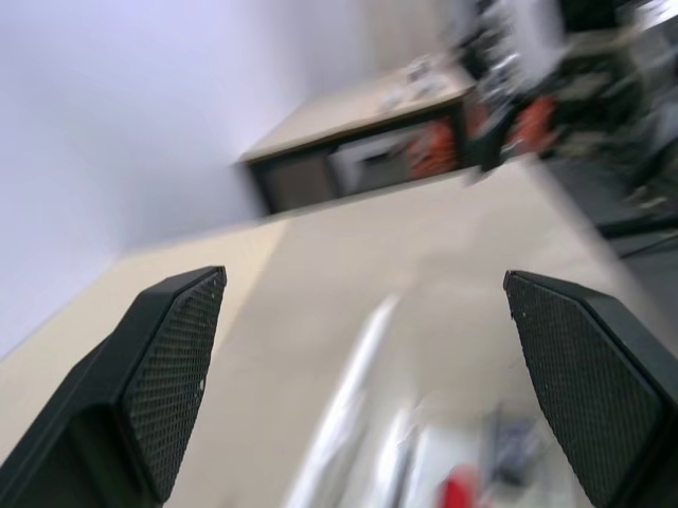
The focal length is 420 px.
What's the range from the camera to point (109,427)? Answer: 5.8 centimetres
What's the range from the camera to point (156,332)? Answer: 6.6 centimetres
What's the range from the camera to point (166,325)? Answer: 6.9 centimetres
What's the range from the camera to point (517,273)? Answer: 10.2 centimetres
